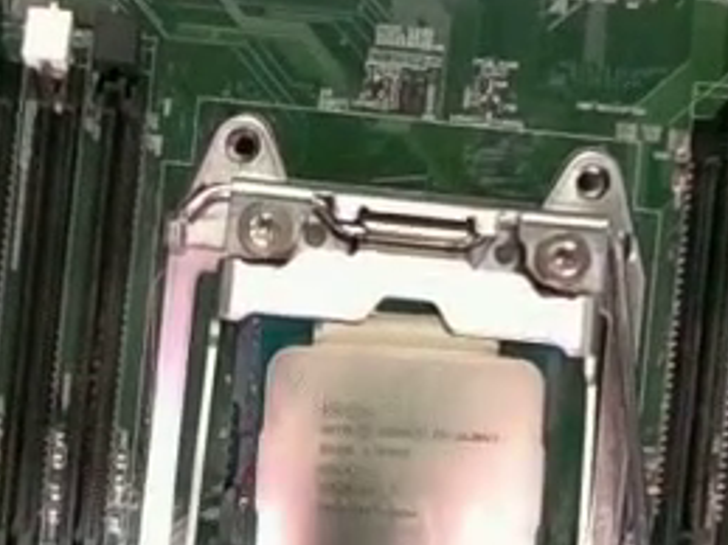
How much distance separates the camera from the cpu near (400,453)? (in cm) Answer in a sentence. It's about 17.5 centimetres away.
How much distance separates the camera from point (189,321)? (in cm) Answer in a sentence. Its depth is about 17.5 centimetres.
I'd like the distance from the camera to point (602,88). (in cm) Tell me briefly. Depth: 18.1 centimetres.
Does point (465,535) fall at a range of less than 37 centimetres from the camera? Yes.
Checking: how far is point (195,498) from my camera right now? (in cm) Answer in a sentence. The depth is 17.7 centimetres.
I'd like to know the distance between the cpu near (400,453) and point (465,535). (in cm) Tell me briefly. roughly 1.6 centimetres
